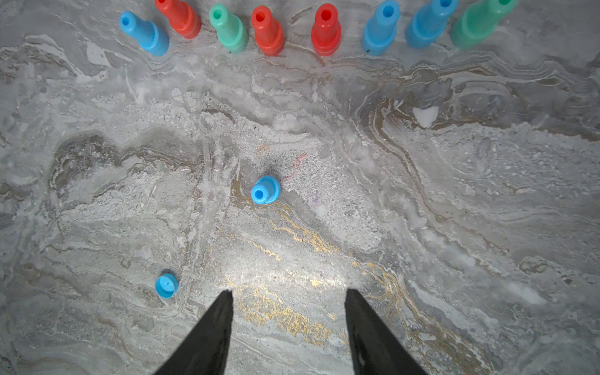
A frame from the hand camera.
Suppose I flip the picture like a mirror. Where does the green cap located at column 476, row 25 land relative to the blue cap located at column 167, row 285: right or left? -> left
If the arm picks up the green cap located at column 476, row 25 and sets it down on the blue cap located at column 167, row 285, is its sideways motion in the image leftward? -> yes
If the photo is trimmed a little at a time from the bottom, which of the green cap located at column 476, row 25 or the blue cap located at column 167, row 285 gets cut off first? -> the blue cap
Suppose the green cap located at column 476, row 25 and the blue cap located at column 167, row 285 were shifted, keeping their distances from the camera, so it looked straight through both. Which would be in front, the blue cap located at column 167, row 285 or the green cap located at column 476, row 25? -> the green cap
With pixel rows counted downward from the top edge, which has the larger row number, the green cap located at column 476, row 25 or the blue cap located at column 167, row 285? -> the blue cap
